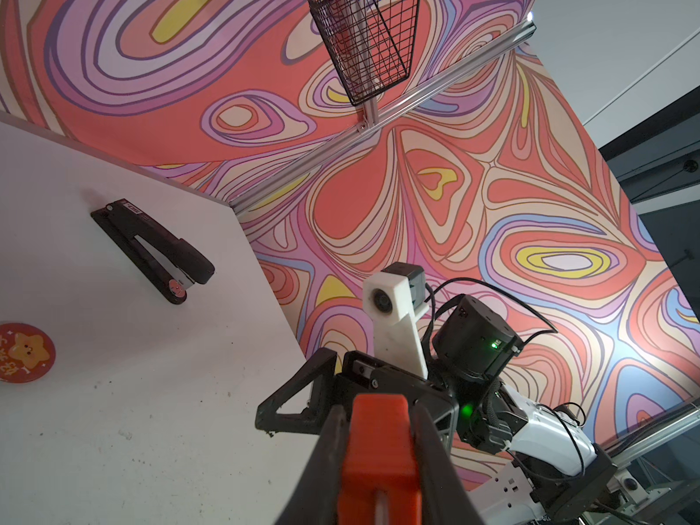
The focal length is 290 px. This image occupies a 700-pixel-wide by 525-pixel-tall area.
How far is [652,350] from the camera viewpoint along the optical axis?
0.70 meters

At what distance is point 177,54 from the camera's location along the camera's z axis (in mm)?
440

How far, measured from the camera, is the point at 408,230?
31.75 inches

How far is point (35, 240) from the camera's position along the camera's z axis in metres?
0.34

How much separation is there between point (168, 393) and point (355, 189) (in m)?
0.62

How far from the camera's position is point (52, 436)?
26.8 cm

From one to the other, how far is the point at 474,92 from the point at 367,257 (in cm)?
53.2

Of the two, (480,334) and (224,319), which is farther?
(224,319)

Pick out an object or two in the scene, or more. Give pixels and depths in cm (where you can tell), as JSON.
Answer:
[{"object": "round red badge", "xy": [15, 352]}, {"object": "black stapler", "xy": [153, 250], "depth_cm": 46.3}]

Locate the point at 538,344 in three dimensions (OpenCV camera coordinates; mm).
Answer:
(503, 202, 739)

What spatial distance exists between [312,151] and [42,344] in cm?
67.0

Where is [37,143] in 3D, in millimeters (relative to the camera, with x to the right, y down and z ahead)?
(-379, -136, 393)

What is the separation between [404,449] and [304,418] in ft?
0.61

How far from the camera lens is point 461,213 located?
781 mm

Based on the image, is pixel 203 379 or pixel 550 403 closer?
pixel 203 379

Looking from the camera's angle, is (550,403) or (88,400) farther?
(550,403)

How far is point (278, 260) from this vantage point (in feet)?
2.85

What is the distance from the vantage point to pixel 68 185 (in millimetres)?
402
